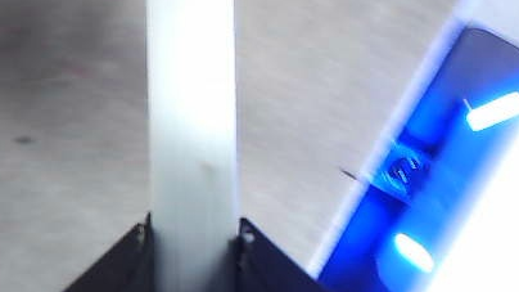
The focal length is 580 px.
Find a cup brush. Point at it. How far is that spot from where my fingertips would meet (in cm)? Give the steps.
Where the fingertips would meet: at (199, 260), depth ≈ 12.3 cm
Cup brush: at (189, 68), depth ≈ 11.3 cm
Forward = object depth - fingertip depth = 11.3 - 12.3 = -1.0 cm
Right of the fingertips ≈ -0.2 cm
Down from the fingertips ≈ -4.0 cm
Distance = √(forward² + right² + down²) = √((-1.0)² + (-0.2)² + (-4.0)²) = 4.1 cm
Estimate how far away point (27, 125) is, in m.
0.28
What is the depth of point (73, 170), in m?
0.28
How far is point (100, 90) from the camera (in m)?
0.28
